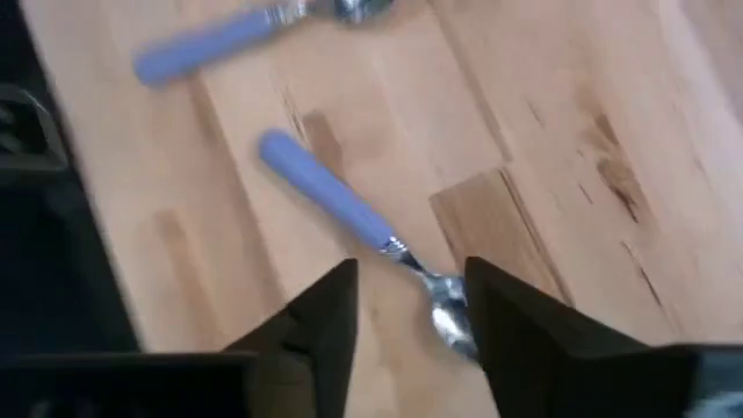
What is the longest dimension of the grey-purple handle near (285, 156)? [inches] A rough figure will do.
3 inches
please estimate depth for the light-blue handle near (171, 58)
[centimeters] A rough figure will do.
20 centimeters
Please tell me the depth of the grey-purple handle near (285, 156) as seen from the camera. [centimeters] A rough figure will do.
19 centimeters
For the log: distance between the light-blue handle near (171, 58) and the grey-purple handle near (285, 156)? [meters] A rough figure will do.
0.08 meters
